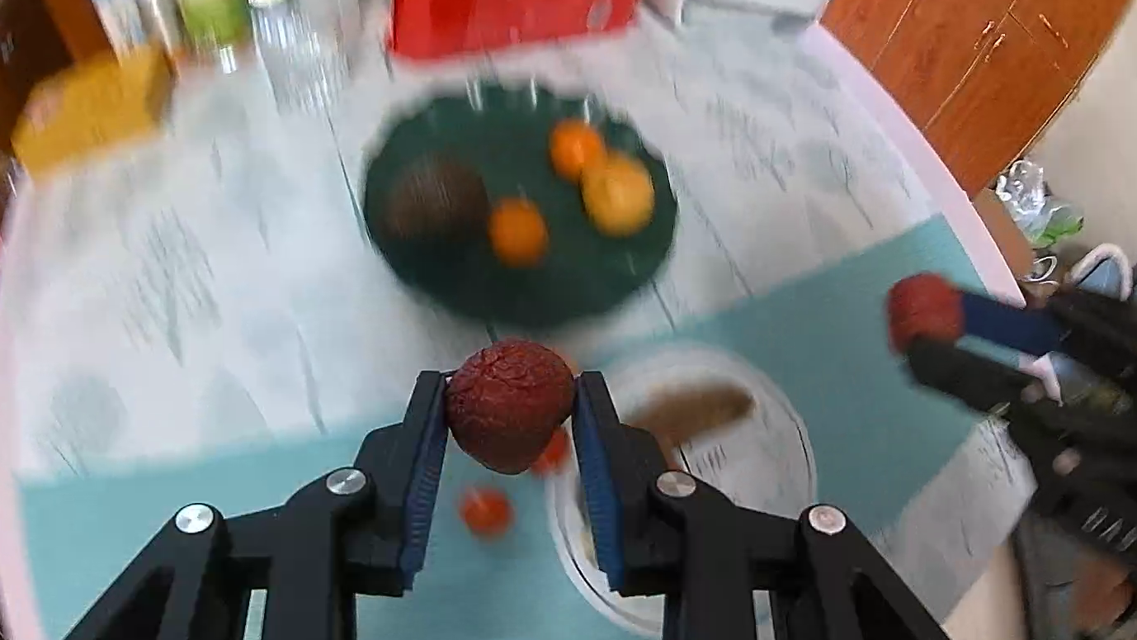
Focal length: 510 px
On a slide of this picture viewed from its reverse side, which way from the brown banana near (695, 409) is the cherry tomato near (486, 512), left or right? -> right
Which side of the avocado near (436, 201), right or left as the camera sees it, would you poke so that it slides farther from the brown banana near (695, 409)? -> right
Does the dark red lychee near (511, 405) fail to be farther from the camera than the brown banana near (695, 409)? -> yes
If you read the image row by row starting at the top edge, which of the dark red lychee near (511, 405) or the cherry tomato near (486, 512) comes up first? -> the dark red lychee
